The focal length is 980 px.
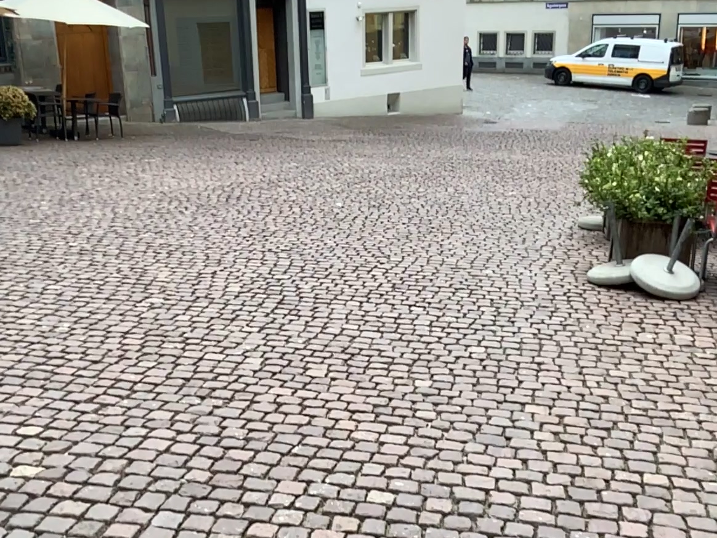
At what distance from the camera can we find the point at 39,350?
4.93 m

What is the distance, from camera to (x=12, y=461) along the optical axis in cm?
351

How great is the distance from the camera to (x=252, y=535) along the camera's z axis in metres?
3.03

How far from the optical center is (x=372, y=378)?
471cm

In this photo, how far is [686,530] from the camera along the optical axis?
317 cm

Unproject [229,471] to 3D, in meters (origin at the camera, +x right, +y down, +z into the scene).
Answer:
(-0.47, 0.73, 3.52)

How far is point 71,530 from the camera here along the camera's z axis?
2999mm

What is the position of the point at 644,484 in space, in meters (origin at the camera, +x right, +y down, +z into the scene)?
(1.03, 0.78, 3.54)

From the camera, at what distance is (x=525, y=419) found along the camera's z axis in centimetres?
417

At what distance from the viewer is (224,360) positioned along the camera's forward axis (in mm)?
4916

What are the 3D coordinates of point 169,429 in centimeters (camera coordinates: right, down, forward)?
(-77, 65, 391)

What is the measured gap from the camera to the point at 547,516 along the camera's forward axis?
324 centimetres
